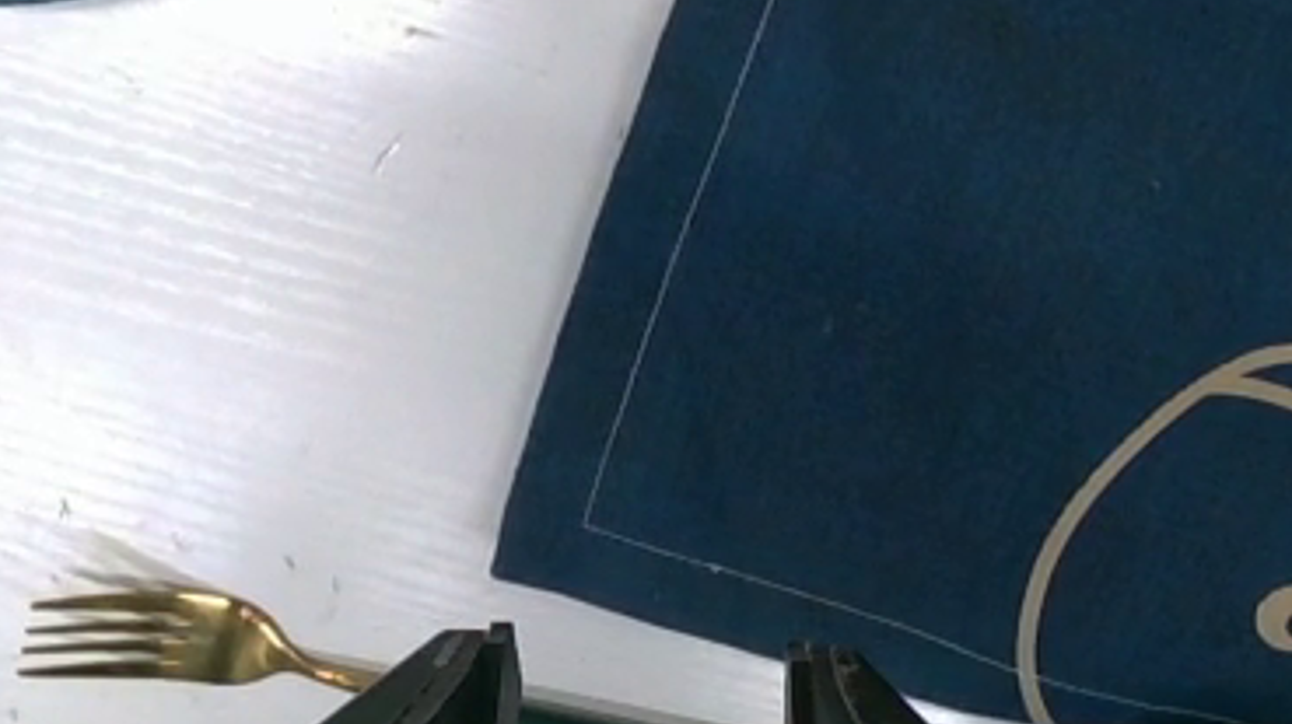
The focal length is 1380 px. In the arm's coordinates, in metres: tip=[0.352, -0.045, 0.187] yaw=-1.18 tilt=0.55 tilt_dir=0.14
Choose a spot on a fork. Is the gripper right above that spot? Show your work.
Fork: at (187, 634)
Going straight down, the gripper lands at: (563, 326)
Gap right in the picture ≈ -0.092 m
Gap up in the picture ≈ -0.074 m
Picture right, in the arm's axes = (cos(yaw), sin(yaw)) = (cos(-1.18), sin(-1.18)) = (0.381, -0.925)
Picture up, in the arm's axes = (-sin(yaw), cos(yaw)) = (0.925, 0.381)
Move = gap right × picture right + gap up × picture up = -0.092 × (0.381, -0.925) + (-0.074) × (0.925, 0.381) = (-0.104, 0.057) m
Goal = tip + move = (0.352, -0.045) + (-0.104, 0.057) = (0.248, 0.012) m
Length of the move = √((-0.104)² + 0.057²) = 0.119 m
Lined up (within 0.02 m)? 0.119 ≥ 0.02, so no
